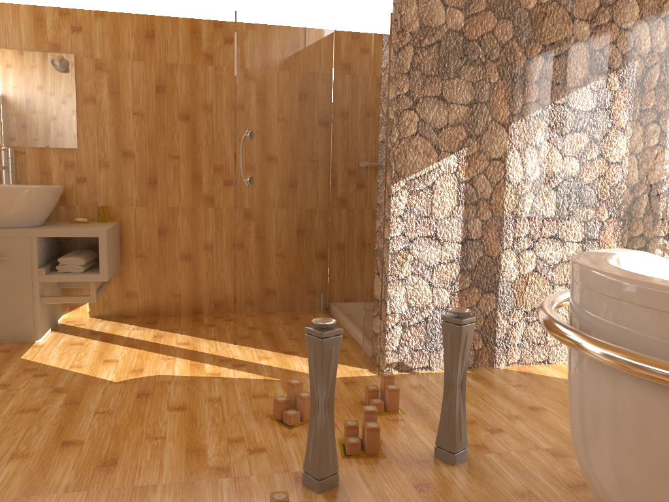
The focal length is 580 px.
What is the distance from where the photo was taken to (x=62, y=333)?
3.09 m

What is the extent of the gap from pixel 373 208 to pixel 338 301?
1296 mm

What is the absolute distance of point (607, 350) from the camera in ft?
3.51

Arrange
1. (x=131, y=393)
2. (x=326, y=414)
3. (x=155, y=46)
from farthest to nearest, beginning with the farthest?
(x=155, y=46) > (x=131, y=393) > (x=326, y=414)

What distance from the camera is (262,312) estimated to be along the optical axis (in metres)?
3.06

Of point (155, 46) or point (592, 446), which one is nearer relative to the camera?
point (592, 446)

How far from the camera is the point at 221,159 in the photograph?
349cm

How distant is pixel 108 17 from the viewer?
128 inches

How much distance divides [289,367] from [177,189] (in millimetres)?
1420

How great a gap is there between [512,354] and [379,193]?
3.22ft

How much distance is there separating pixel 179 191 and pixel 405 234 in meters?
1.59

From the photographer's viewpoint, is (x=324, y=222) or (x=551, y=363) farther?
(x=324, y=222)

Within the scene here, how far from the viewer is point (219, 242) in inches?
140

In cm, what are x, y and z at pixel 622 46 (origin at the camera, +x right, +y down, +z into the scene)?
(129, -92, 261)

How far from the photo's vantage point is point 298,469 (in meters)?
1.73

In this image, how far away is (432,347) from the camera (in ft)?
8.50

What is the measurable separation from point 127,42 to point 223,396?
2158 millimetres

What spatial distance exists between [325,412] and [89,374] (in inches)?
53.1

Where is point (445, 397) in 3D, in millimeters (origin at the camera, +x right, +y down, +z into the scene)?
(343, 455, 1797)

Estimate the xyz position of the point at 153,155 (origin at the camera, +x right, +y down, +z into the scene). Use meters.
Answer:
(-1.06, -0.56, 3.40)

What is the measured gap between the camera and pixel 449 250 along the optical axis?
8.36 feet

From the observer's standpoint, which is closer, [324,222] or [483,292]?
[483,292]

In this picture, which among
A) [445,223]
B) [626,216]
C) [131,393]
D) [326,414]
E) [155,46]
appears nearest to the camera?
[326,414]
